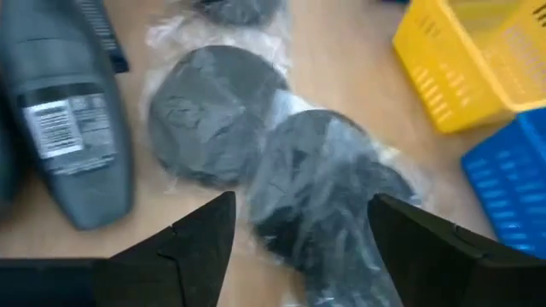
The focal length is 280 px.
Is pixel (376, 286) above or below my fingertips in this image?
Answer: below
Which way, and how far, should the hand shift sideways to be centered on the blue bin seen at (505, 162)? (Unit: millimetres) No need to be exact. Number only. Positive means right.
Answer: 135
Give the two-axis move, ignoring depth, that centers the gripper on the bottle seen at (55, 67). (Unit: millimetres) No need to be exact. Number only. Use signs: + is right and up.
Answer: [-107, 49]
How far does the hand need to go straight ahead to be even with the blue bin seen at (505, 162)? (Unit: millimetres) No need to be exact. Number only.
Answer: 64
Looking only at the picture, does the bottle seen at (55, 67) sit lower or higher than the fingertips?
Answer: higher
